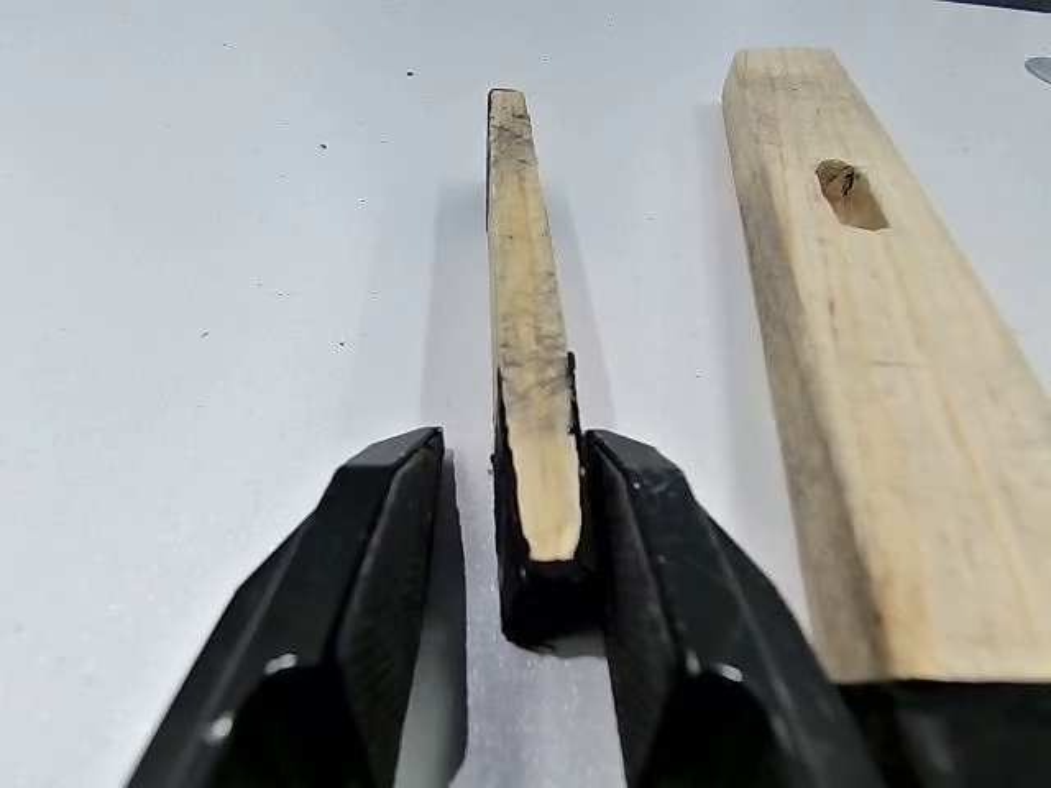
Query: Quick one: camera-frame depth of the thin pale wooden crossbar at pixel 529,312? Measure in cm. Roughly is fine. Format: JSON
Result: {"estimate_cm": 9}
